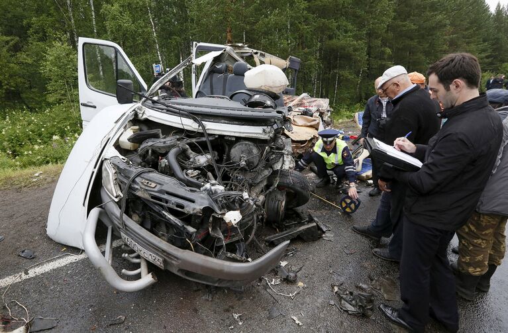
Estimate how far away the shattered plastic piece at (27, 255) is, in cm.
258.2
